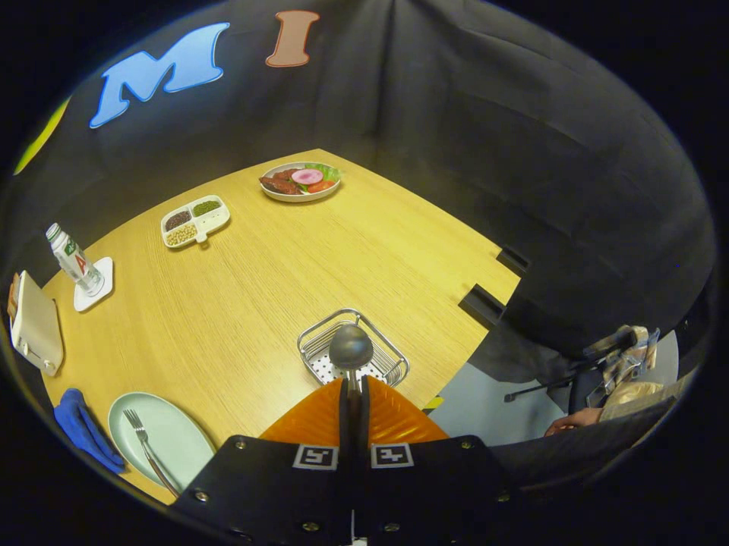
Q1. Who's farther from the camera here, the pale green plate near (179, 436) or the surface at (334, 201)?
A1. surface at (334, 201)

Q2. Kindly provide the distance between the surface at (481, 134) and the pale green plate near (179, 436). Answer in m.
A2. 1.020

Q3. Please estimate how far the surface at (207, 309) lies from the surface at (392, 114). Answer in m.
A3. 0.886

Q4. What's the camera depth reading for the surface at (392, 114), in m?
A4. 0.718

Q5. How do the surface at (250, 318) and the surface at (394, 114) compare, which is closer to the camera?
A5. surface at (250, 318)

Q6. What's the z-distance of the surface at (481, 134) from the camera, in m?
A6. 0.593

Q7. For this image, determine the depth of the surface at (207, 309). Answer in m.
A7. 0.320

